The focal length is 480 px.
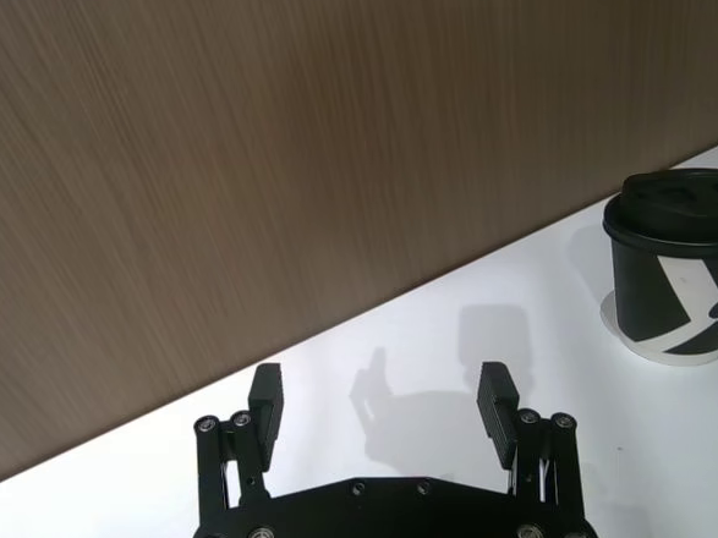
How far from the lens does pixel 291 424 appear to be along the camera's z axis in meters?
0.292

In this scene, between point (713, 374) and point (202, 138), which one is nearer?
point (713, 374)

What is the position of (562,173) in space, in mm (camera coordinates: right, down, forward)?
(204, -96, 482)

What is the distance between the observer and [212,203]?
1.113 ft

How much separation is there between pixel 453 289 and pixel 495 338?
0.069 meters

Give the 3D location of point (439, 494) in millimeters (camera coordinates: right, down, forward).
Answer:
(20, 55, 116)

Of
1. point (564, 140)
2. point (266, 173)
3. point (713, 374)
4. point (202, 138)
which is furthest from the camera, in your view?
point (564, 140)

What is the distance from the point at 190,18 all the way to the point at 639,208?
0.931ft

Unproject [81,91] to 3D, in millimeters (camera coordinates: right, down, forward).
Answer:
(-162, -104, 282)

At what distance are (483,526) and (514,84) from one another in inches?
15.48

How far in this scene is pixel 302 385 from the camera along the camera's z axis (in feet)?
1.048

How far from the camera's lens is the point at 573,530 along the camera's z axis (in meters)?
0.106

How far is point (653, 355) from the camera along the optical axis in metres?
0.290

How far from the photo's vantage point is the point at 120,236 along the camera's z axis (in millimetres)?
321

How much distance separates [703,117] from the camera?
54.6 centimetres

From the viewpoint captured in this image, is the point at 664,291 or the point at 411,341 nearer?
the point at 664,291

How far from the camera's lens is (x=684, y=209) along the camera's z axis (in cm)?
24.7

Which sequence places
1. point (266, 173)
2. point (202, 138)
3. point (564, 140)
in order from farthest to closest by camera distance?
point (564, 140), point (266, 173), point (202, 138)

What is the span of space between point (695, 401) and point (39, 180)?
1.296 feet

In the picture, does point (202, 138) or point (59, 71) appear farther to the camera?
point (202, 138)

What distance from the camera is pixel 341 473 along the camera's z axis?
0.256m

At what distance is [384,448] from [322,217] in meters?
0.188

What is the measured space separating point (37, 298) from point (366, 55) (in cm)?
27.9
